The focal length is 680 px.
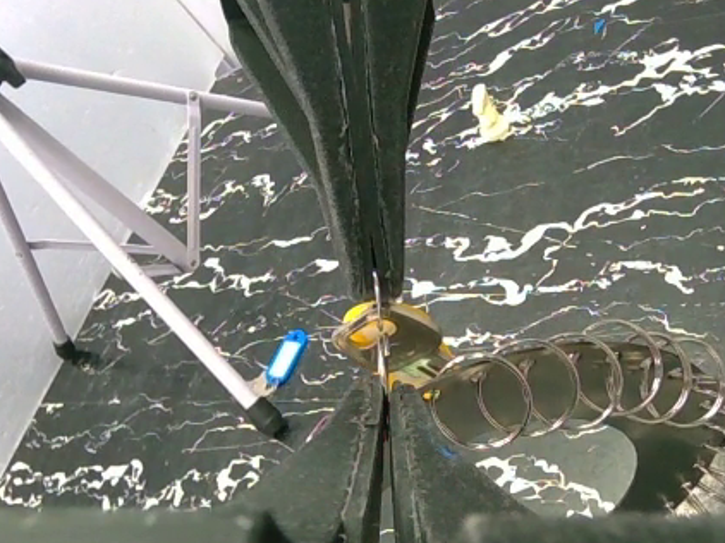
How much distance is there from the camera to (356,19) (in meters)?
0.120

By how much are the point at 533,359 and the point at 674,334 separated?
0.252m

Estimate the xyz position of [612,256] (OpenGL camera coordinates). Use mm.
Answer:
(156, 9, -413)

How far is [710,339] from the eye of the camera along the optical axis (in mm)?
346

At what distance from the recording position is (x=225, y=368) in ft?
1.567

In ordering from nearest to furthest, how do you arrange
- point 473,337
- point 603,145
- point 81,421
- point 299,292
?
point 473,337, point 603,145, point 299,292, point 81,421

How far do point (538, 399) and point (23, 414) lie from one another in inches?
26.94

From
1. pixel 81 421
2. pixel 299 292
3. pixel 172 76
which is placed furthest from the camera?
pixel 172 76

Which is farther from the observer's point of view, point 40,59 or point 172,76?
point 172,76

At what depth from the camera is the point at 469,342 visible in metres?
0.436

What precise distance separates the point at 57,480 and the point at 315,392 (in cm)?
28.7

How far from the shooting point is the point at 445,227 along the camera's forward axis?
515 millimetres

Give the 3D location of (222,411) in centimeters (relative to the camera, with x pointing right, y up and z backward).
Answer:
(-11.1, -11.1, -53.4)

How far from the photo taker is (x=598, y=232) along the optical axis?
1.412 ft

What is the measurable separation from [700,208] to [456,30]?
366 millimetres

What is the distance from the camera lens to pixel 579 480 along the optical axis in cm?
34.0

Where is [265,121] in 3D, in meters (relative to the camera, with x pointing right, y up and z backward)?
(-0.112, 0.174, -0.802)

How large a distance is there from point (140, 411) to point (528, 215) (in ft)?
1.230

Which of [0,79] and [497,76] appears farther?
[497,76]

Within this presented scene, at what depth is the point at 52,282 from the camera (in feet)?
2.440

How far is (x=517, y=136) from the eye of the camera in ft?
1.745

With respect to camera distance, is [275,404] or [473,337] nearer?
[473,337]
